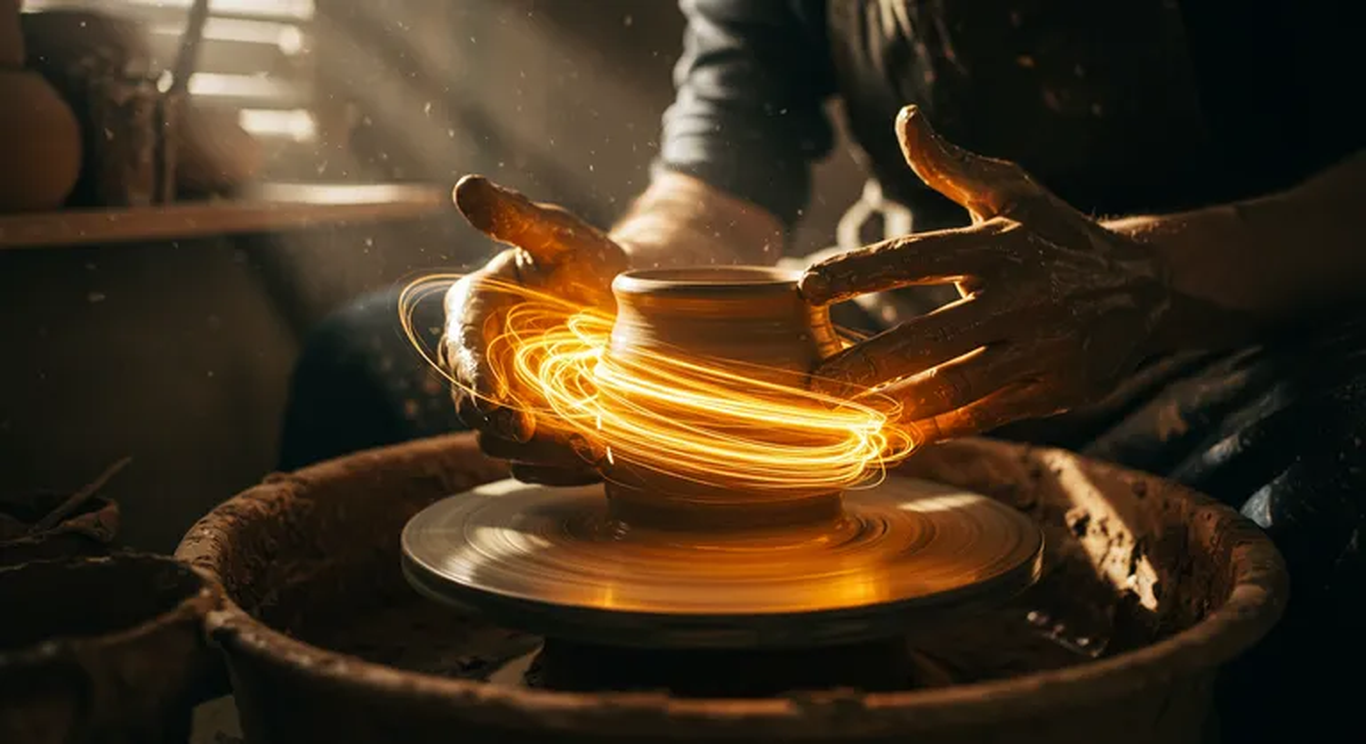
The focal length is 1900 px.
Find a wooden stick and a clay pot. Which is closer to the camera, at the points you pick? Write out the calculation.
Wooden stick: pixel (79, 499), depth ≈ 112.6 cm
Clay pot: pixel (723, 340), depth ≈ 94.2 cm
Comparison: 94.2 < 112.6
Answer: clay pot
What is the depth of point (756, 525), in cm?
95.0
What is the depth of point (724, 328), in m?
0.942
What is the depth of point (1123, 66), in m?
1.247
